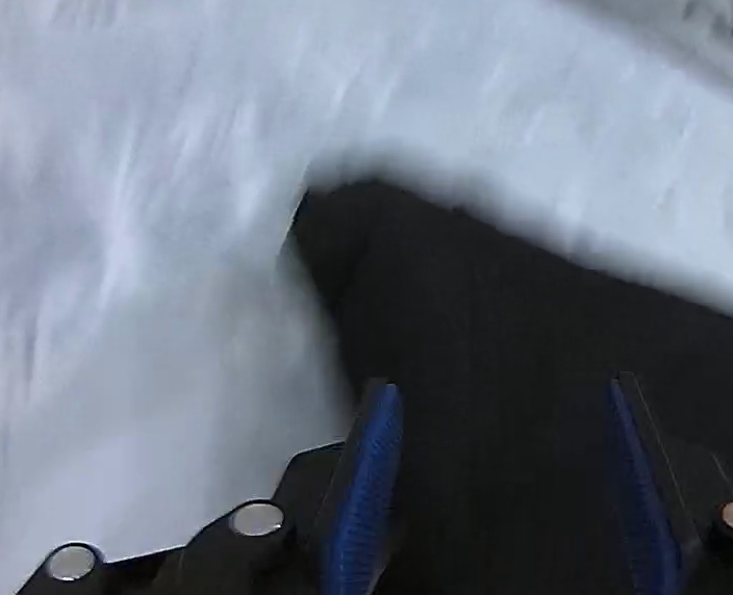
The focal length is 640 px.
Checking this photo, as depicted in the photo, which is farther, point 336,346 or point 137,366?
point 336,346

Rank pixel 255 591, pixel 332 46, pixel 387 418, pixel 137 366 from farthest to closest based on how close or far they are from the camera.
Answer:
pixel 332 46 > pixel 137 366 > pixel 387 418 > pixel 255 591

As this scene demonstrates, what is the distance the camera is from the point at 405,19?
416 millimetres

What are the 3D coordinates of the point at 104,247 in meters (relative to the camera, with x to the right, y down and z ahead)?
(-0.091, -0.015, 0.211)

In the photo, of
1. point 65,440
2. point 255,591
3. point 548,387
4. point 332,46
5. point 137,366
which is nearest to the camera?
point 255,591

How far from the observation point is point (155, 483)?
17.6 cm

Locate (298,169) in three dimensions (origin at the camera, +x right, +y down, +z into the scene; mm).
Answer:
(-31, -55, 279)

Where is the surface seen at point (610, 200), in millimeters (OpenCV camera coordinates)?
(160, -64, 403)

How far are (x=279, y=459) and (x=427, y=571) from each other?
57 millimetres

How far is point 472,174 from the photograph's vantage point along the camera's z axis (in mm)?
340

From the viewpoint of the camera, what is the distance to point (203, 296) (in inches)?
8.67

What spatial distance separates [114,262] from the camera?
0.210 meters

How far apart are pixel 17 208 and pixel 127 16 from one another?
0.132 m

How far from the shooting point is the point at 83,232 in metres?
0.210

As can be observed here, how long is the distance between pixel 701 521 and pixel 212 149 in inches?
9.23

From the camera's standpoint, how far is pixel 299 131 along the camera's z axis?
29.4 centimetres

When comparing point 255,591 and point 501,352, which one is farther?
point 501,352

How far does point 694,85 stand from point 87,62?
0.727 m

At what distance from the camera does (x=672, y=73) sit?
0.690 m

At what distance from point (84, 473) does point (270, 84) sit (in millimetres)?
207

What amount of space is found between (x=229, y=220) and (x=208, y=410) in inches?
3.14

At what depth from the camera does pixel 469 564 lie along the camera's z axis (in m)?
0.184

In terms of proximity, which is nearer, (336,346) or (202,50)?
(336,346)
